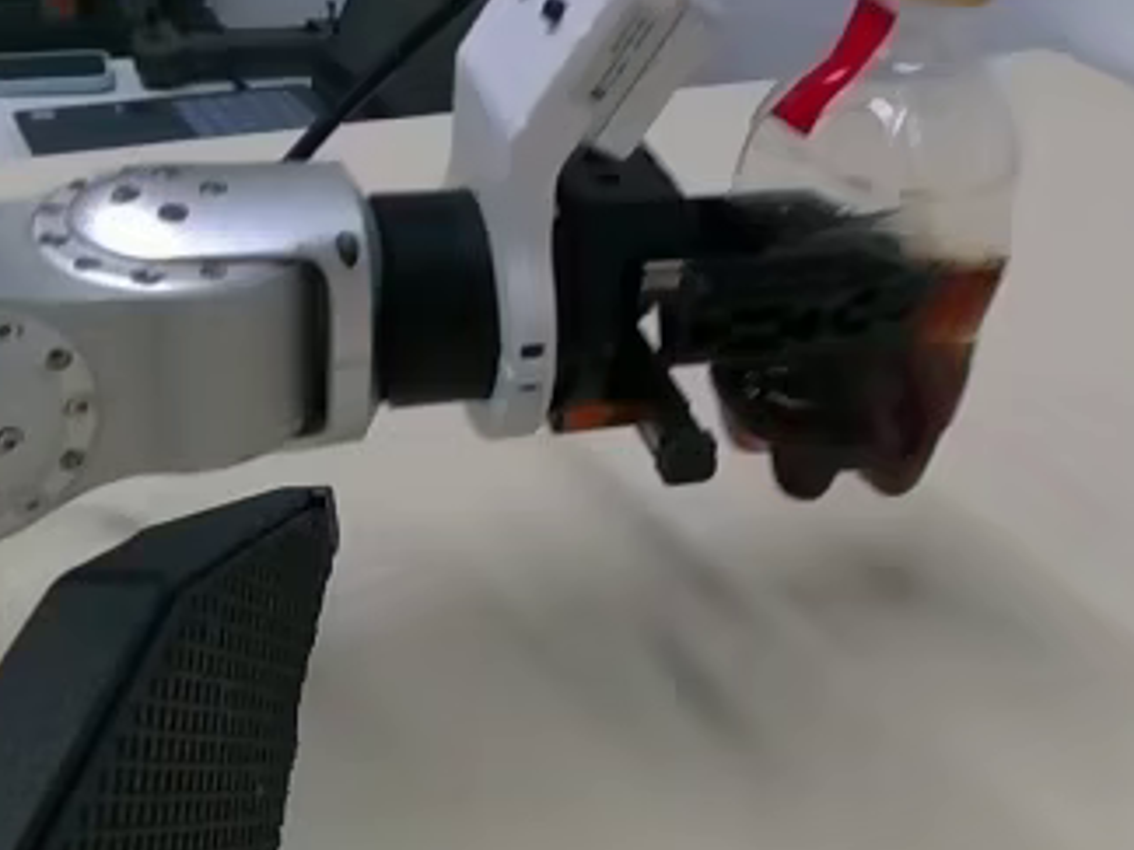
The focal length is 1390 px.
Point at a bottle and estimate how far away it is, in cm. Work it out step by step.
Position in the image: (897, 138)
Edges: (735, 186), (1010, 215)
Apparent size = √((1010 − 735)² + (215 − 186)²) = 277 px
Actual size ≈ 6.8 cm
Distance = focal length × actual size / apparent size = 1390 × 6.8 / 277 = 34.1 cm
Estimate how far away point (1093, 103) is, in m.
0.836
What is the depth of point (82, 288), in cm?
25.1
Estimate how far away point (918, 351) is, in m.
0.352
